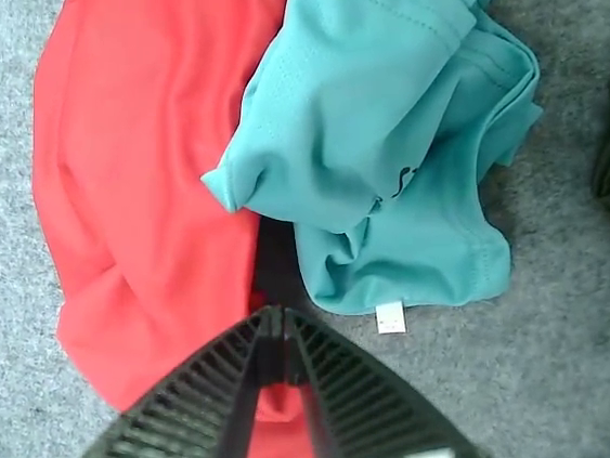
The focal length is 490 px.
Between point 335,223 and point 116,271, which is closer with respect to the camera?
point 335,223

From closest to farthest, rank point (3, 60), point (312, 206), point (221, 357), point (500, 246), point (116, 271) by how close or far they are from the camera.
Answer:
point (221, 357)
point (312, 206)
point (500, 246)
point (116, 271)
point (3, 60)

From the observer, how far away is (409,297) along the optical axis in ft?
0.800

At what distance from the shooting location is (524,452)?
0.253 m

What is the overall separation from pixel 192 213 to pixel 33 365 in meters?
0.180

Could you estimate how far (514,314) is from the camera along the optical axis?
250mm

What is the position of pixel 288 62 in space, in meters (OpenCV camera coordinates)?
(-0.005, -0.049, 0.146)

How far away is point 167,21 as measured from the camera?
22.6cm

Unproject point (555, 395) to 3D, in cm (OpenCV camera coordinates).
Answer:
(12.9, 8.6, 24.9)

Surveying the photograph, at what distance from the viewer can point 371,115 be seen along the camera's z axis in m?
0.154

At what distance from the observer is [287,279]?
0.270 m

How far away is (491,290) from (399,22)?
0.142m

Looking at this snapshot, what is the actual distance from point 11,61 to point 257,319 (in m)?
0.257

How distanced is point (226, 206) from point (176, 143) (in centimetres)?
5.2

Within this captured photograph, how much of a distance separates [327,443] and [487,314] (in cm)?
18.9

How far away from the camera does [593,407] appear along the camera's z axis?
0.809ft

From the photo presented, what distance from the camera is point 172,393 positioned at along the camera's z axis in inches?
3.74

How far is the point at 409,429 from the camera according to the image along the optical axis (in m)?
0.084

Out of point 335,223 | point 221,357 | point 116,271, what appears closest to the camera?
point 221,357

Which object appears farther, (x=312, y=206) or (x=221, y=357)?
(x=312, y=206)

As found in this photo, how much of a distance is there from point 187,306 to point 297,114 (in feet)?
0.375

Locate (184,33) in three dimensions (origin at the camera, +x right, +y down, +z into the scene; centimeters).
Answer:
(-5.4, -8.8, 22.3)
